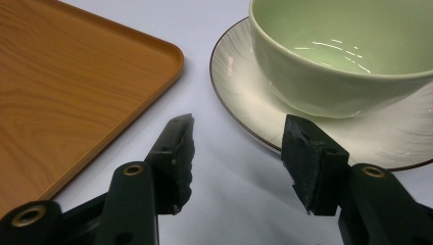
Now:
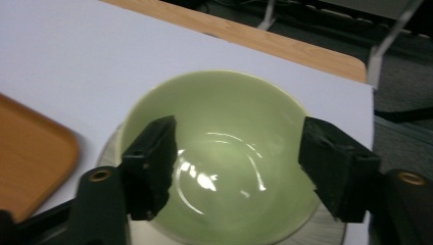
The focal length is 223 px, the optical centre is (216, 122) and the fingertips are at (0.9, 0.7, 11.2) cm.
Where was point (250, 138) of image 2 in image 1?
[350, 44]
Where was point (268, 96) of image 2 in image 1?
out of view
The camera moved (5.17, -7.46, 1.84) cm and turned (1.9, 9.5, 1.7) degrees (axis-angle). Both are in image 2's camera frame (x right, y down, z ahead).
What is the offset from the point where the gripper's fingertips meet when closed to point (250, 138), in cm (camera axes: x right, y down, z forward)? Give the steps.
In image 1: (350, 44)
Lens distortion: small
Corrected for the turn = (350, 44) rotated by (-1.9, -9.5, -1.7) degrees = (301, 55)
Shift in y = 55 − 138 = -83 px
Pixels from centre = 55 − 122 = -67 px
Depth = (focal length × move down − pixels from centre × move ahead) / shift = (223 × (-7.46) − (-67) × 1.84) / (-83) = (-1663.58 − (-123.28)) / (-83) = -1540.3 / (-83) = 18.6 cm
Right of the camera = (x − centre x) × depth / focal length = (250 − 216) × 18.6 / 223 = 2.8 cm
Down from the camera = (y − centre y) × depth / focal length = (138 − 122) × 18.6 / 223 = 1.3 cm
Offset = (right, down, depth) − fingertips = (2.8, 1.3, 18.6) − (0.9, 0.7, 11.2) = (1.9, 0.6, 7.4) cm
Between the fingers? no
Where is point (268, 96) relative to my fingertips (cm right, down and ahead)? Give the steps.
In image 1: out of view, so can't triangulate
Estimated depth ≈ 16.8 cm
Right of the camera = (x − centre x) × depth / focal length = (268 − 216) × 16.8 / 223 = 3.9 cm
Down from the camera = (y − centre y) × depth / focal length = (96 − 122) × 16.8 / 223 = -2.0 cm
Offset = (right, down, depth) − fingertips = (3.9, -2.0, 16.8) − (0.9, 0.7, 11.2) = (3.0, -2.7, 5.6) cm
Between the fingers? no
